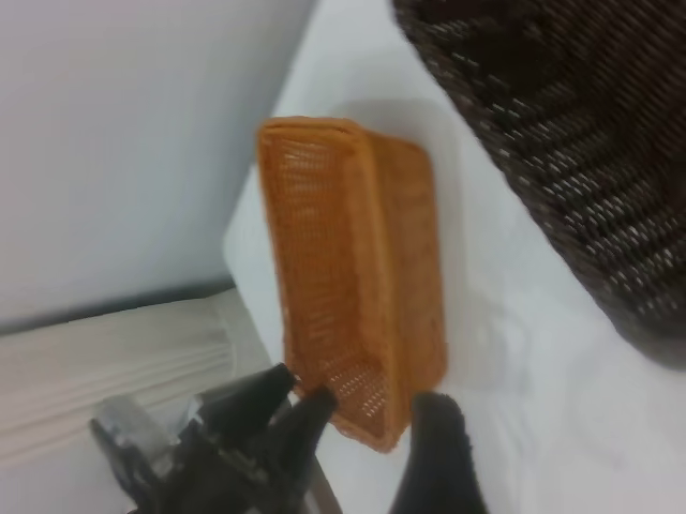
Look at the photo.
1. Can you tell if point 496,41 is closer to the camera than point 378,364? Return a boolean.
true
2. What distance separates point 325,360 from the camera, in centimetres? A rough figure will do.
71
3. How far are point 496,41 and point 378,364 from each other, in centimetres? A rough figure will do.
39
